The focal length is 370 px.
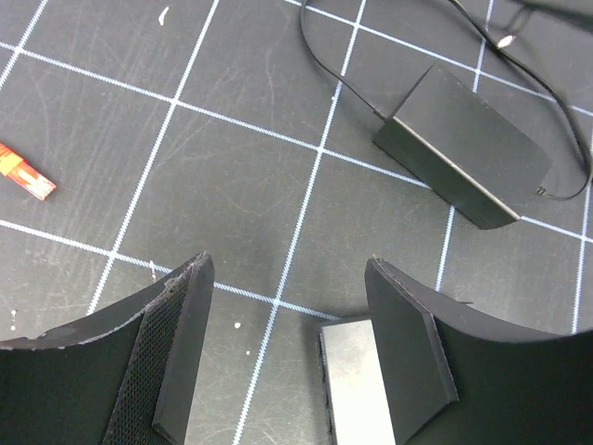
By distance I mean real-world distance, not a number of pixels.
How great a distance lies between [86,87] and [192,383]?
8.28 inches

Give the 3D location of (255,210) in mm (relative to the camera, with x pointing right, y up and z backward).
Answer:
(-28, 9, -238)

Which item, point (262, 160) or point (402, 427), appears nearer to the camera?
point (402, 427)

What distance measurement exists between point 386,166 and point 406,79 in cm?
7.4

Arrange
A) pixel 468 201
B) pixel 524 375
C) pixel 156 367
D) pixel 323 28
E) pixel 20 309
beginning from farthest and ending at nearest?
pixel 323 28 → pixel 468 201 → pixel 20 309 → pixel 156 367 → pixel 524 375

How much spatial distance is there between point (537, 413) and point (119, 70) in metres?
0.28

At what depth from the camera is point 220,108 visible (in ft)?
0.81

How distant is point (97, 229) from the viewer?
22.0cm

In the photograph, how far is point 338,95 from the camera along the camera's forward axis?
0.866 ft

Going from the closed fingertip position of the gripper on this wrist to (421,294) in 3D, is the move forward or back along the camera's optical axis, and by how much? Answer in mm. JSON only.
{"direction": "back", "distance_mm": 47}

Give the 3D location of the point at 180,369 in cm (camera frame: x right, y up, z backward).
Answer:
(-3.5, -4.4, -10.9)

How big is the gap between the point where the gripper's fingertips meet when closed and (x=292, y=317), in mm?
89

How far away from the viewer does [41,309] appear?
8.15 inches

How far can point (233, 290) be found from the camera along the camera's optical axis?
22.6 centimetres

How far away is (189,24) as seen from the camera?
0.26m

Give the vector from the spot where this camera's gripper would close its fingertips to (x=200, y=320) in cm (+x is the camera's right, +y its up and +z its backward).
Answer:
(-3.2, -1.7, 1.7)

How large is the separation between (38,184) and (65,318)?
80mm

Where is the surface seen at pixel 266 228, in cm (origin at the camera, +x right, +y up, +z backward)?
(-2.0, -0.3, -23.7)

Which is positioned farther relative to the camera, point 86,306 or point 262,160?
point 262,160

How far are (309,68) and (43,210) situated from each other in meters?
0.20

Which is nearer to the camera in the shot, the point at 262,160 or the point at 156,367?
the point at 156,367

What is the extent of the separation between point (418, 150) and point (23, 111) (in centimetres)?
25.3

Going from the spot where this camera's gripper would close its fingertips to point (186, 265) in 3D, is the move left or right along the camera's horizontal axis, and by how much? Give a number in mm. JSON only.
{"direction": "left", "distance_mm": 38}

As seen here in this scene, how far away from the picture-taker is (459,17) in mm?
296

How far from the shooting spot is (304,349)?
0.23m

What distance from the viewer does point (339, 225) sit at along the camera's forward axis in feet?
0.80

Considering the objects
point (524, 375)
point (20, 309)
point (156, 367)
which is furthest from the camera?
point (20, 309)
